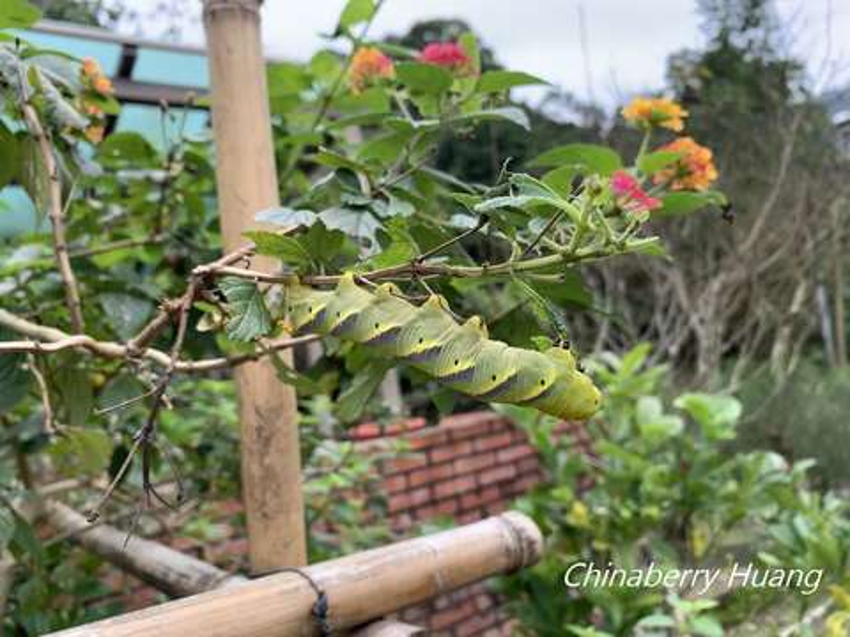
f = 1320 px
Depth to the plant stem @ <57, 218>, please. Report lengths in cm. 45.3 centimeters
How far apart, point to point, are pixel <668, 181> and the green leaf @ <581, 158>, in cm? 4.6 centimeters
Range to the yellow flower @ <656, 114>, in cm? 50.4 centimeters
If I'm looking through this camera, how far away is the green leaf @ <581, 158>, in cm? 44.2 centimeters
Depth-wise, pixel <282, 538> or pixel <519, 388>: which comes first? pixel <519, 388>
